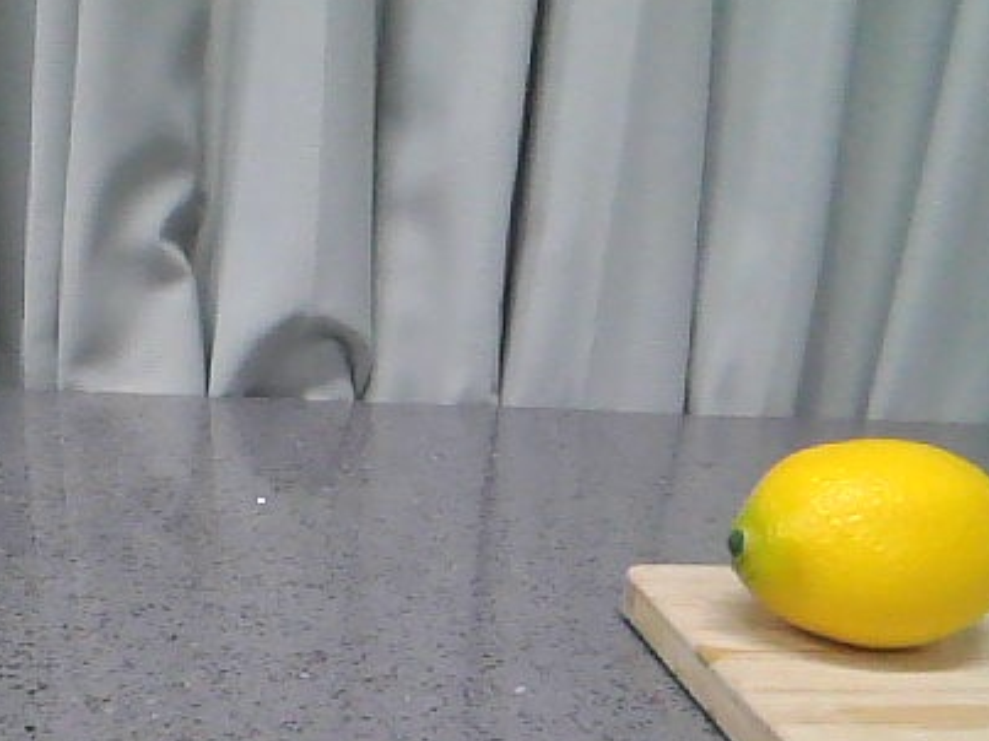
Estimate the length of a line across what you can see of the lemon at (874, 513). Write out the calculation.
True size ≈ 6.2 cm
Edge pixels: (874, 440), (874, 648)
Apparent size = 648 − 440 = 208 px
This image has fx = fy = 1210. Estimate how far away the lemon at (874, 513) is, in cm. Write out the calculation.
Distance from the camera = focal length × true size / apparent size = 1210 × 6.2 / 208 = 36.1 cm
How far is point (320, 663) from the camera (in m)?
0.382
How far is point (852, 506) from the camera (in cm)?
34.7
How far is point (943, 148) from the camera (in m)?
0.719
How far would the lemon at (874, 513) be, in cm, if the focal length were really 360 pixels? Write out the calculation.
Distance from the camera = focal length × true size / apparent size = 360 × 6.2 / 208 = 10.7 cm
